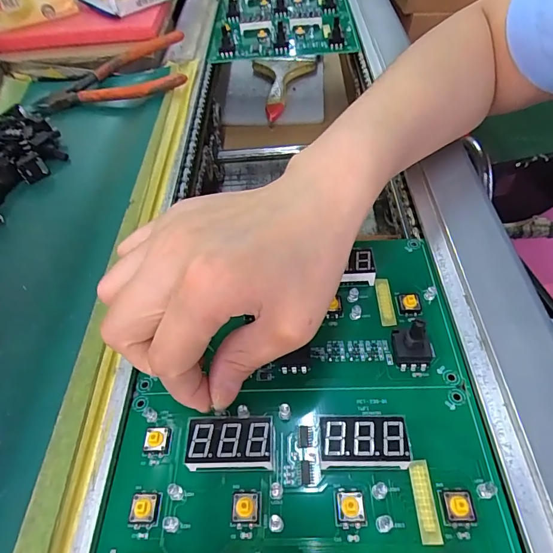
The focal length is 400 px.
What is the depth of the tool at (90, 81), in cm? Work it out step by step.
Edge pixels: (28, 115), (182, 33)
Real span parallel to the image plane ≈ 17.4 cm
Apparent span = √((182 - 28)² + (115 - 33)²) = 174 px
Distance = focal length · real span / apparent span = 400 · 17.4 / 174 = 40.0 cm
